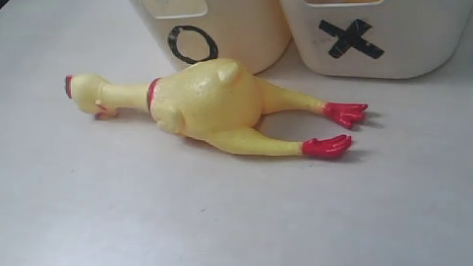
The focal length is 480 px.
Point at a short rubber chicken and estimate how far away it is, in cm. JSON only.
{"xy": [212, 101], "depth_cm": 45.9}
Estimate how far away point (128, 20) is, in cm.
75.3
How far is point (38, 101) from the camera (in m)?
0.703
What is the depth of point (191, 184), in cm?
49.3
